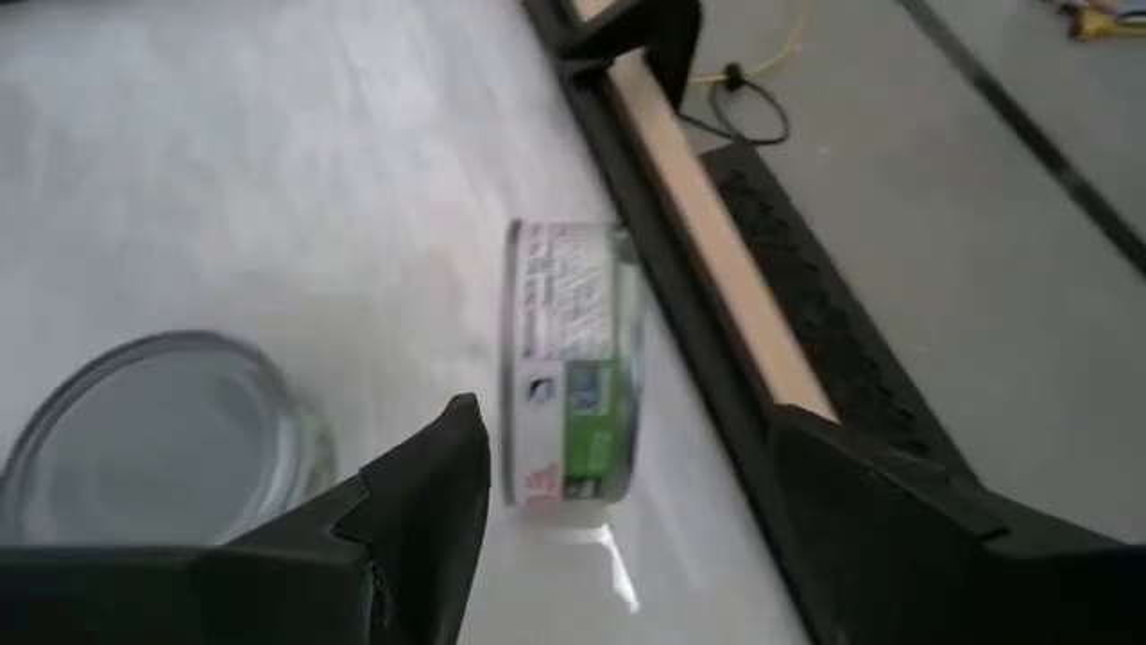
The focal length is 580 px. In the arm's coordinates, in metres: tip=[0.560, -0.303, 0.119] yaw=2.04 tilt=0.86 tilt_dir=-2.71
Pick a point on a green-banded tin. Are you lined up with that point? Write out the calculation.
Green-banded tin: pixel (575, 298)
Spot straight below the gripper: (619, 462)
Error right in the picture ≈ -0.011 m
Error up in the picture ≈ 0.030 m
Picture right, in the arm's axes = (cos(yaw), sin(yaw)) = (cos(2.04), sin(2.04)) = (-0.452, 0.892)
Picture up, in the arm's axes = (-sin(yaw), cos(yaw)) = (-0.892, -0.452)
Move = error right × picture right + error up × picture up = -0.011 × (-0.452, 0.892) + 0.030 × (-0.892, -0.452) = (-0.022, -0.023) m
Goal = tip + move = (0.560, -0.303) + (-0.022, -0.023) = (0.538, -0.326) m
Length of the move = √((-0.022)² + (-0.023)²) = 0.032 m
Lined up (within 0.02 m)? 0.032 ≥ 0.02, so no
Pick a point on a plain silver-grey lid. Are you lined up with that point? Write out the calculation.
Plain silver-grey lid: pixel (156, 459)
Spot straight below the gripper: (619, 462)
Error right in the picture ≈ -0.129 m
Error up in the picture ≈ 0.008 m
Picture right, in the arm's axes = (cos(yaw), sin(yaw)) = (cos(2.04), sin(2.04)) = (-0.452, 0.892)
Picture up, in the arm's axes = (-sin(yaw), cos(yaw)) = (-0.892, -0.452)
Move = error right × picture right + error up × picture up = -0.129 × (-0.452, 0.892) + 0.008 × (-0.892, -0.452) = (0.051, -0.119) m
Goal = tip + move = (0.560, -0.303) + (0.051, -0.119) = (0.611, -0.422) m
Length of the move = √(0.051² + (-0.119)²) = 0.129 m
Lined up (within 0.02 m)? 0.129 ≥ 0.02, so no
